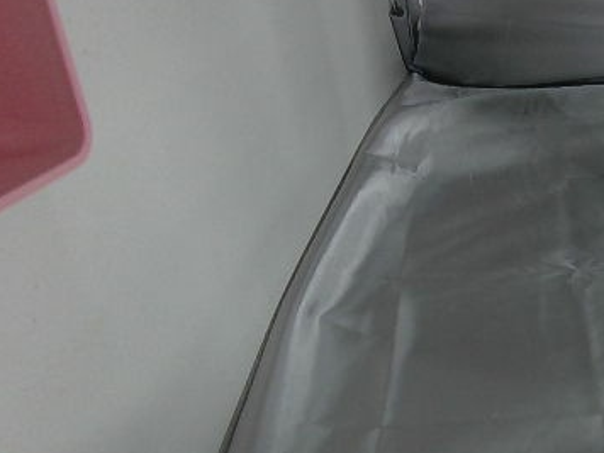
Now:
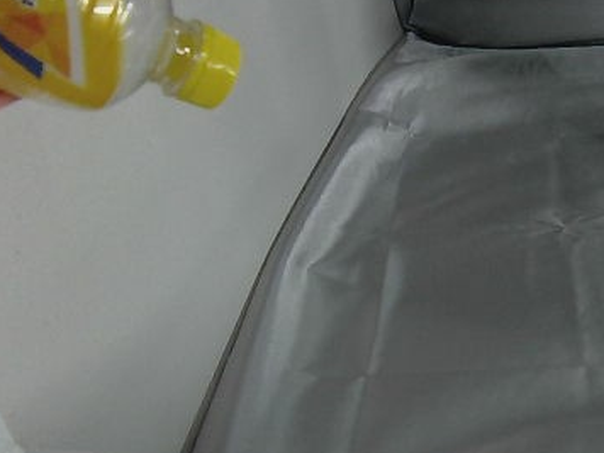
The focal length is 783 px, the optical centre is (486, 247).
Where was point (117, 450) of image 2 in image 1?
out of view
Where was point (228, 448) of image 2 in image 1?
out of view
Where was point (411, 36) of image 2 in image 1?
[416, 77]
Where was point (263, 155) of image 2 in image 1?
[274, 204]
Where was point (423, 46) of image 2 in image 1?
[428, 87]
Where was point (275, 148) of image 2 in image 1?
[286, 197]
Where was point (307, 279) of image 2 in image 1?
[320, 328]
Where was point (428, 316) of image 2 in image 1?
[442, 364]
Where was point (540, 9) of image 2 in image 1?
[543, 48]
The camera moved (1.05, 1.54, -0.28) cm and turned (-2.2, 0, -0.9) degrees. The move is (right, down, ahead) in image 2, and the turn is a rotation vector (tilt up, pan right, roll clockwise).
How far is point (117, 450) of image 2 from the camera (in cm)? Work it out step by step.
Same point in image 1: out of view, so can't triangulate
Depth ~ 49.7 cm
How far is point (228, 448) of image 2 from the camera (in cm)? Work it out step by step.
Same point in image 1: out of view, so can't triangulate
Depth ~ 57.9 cm
